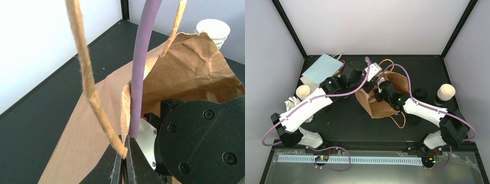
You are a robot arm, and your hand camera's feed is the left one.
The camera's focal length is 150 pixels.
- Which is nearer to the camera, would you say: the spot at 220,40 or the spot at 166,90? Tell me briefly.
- The spot at 166,90 is the nearer one.
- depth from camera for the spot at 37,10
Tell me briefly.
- I'd estimate 46.9 cm.
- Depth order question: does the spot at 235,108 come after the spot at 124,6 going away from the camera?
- No
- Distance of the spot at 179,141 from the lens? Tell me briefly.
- 10.4 cm from the camera.
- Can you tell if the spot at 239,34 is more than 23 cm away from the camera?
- Yes
